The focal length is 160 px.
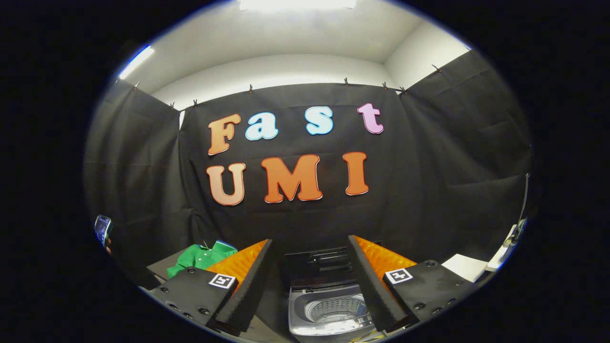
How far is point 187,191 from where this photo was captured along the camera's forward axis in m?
1.00

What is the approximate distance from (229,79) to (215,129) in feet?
2.70

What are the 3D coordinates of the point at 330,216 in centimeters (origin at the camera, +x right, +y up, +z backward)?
(14.7, -29.9, -103.2)

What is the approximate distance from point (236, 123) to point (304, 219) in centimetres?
99.1

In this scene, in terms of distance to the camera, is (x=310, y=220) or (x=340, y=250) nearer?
(x=340, y=250)

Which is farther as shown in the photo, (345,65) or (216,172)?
(345,65)

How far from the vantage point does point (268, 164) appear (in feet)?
3.41

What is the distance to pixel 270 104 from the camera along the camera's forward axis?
1.11 metres

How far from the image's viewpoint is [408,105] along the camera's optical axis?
113.0 centimetres

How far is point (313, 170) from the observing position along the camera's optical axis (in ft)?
3.42

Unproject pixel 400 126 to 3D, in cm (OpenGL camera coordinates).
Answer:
(78.7, 51.5, -111.5)

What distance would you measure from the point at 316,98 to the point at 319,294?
1.48 metres

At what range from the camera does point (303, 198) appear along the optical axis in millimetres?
1029

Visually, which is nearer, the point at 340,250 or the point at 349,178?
the point at 340,250

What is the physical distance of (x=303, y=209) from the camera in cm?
103.2

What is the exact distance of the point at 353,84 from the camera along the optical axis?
116.4 centimetres

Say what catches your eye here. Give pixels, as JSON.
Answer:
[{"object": "green shirt", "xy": [198, 257]}, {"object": "open washing machine", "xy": [329, 305]}, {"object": "dark counter", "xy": [159, 270]}]

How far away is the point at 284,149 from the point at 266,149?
127 millimetres
